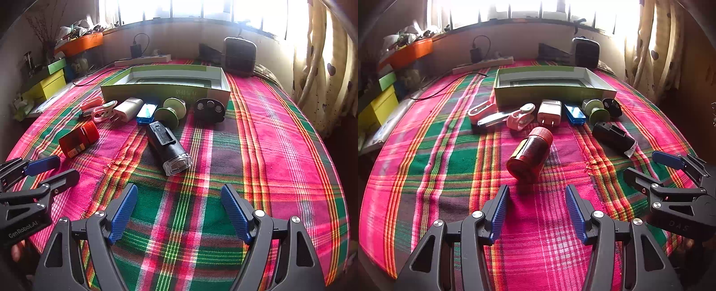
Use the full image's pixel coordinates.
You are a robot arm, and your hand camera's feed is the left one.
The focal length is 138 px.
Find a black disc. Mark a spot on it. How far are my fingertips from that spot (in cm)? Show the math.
Where the fingertips would meet: pixel (179, 188), depth ≈ 12.9 cm
Black disc: pixel (209, 110), depth ≈ 18.7 cm
Forward = object depth - fingertip depth = 18.7 - 12.9 = 5.8 cm
Right of the fingertips ≈ 4.3 cm
Down from the fingertips ≈ -9.4 cm
Straight-line distance = sqrt(forward^2 + right^2 + down^2) = sqrt(5.8^2 + 4.3^2 + (-9.4)^2) = 11.9 cm
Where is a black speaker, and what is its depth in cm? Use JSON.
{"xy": [240, 56], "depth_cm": 33.6}
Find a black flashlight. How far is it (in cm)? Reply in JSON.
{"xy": [168, 148], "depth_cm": 13.1}
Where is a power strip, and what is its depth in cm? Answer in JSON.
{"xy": [143, 59], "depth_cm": 48.0}
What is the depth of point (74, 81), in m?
0.455
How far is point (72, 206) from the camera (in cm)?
10.4
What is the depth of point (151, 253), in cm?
8.4
